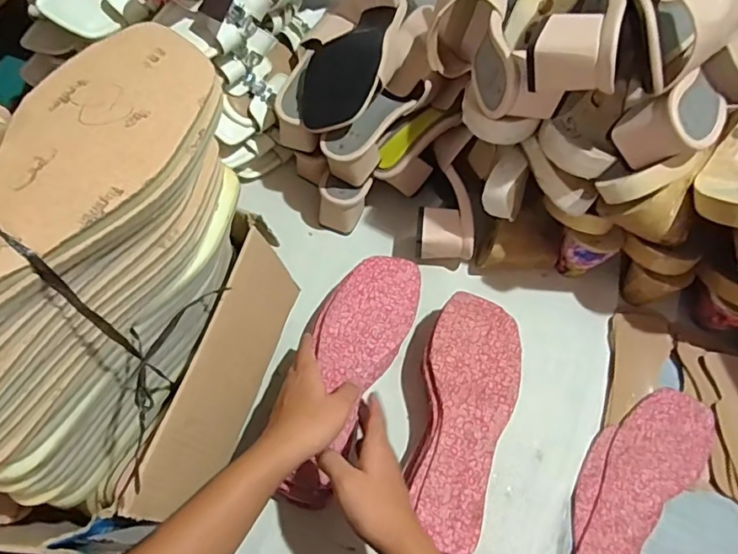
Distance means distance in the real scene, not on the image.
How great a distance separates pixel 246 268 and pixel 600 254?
1.222ft

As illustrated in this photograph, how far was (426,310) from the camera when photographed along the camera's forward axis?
0.625 metres

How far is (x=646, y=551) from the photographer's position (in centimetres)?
54.2

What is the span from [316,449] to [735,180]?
1.527 feet

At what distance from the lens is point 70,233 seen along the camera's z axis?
0.756ft

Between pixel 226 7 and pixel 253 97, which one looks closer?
pixel 226 7

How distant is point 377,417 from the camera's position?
478 mm

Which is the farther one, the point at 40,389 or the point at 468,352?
the point at 468,352

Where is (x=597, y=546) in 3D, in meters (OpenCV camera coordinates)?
(0.217, 0.256, 0.524)

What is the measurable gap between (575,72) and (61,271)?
0.376 m

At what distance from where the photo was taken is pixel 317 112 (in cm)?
55.3

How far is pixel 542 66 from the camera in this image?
1.357ft

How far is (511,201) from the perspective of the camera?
536 millimetres

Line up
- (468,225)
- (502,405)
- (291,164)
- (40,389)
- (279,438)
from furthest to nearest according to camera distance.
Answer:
(291,164), (468,225), (502,405), (279,438), (40,389)

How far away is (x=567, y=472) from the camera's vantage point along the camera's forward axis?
21.98 inches

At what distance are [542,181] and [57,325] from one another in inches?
17.15

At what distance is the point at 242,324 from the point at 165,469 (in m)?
0.123

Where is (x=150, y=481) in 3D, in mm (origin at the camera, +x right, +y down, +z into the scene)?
(-152, 141, 366)

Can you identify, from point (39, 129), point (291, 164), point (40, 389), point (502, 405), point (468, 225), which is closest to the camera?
point (39, 129)

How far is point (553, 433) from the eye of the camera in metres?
0.577

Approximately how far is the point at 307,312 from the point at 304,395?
0.165m

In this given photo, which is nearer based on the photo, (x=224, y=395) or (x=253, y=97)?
(x=224, y=395)

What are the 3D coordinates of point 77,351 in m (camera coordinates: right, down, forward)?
(-0.164, 0.041, 0.293)
